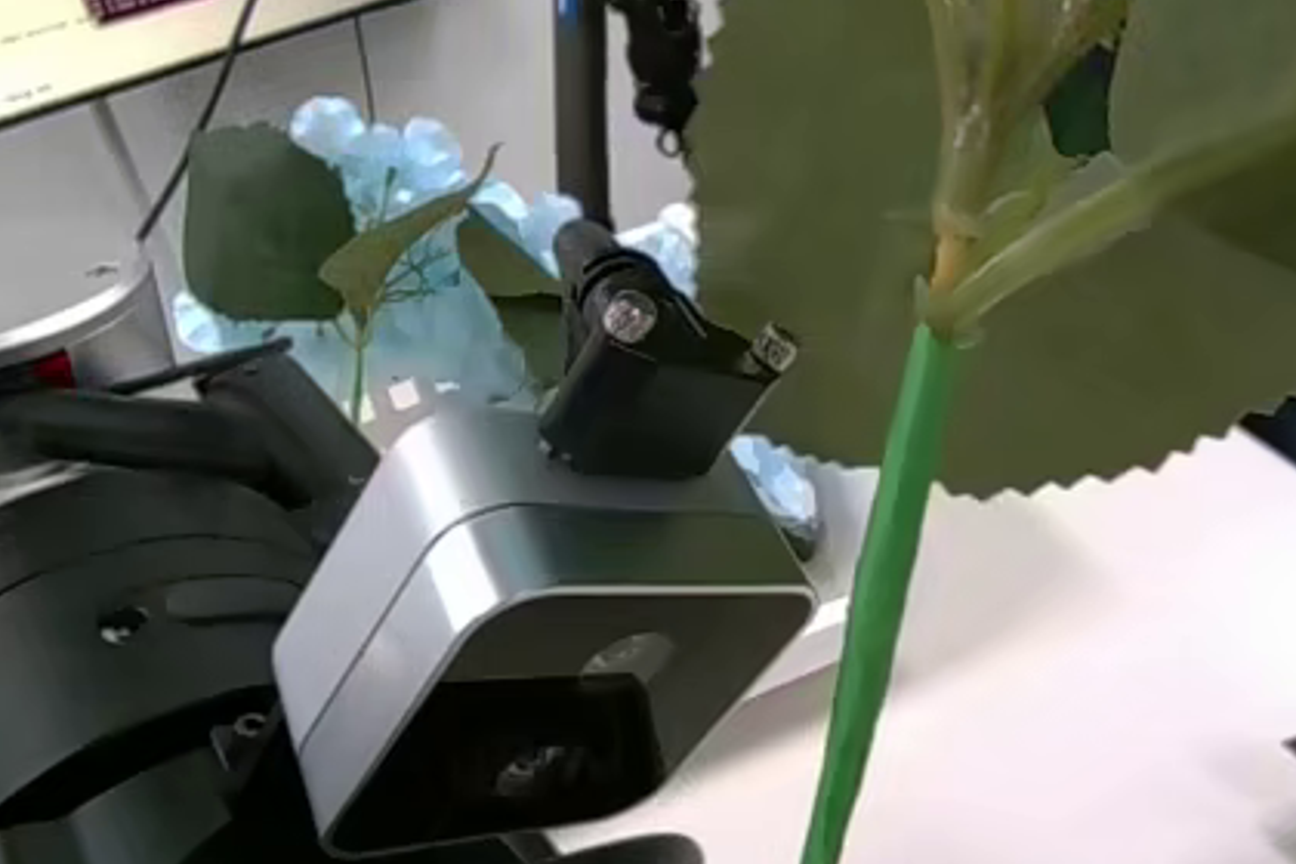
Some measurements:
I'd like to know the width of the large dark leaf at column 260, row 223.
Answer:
75 millimetres
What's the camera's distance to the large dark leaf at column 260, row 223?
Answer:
561 millimetres
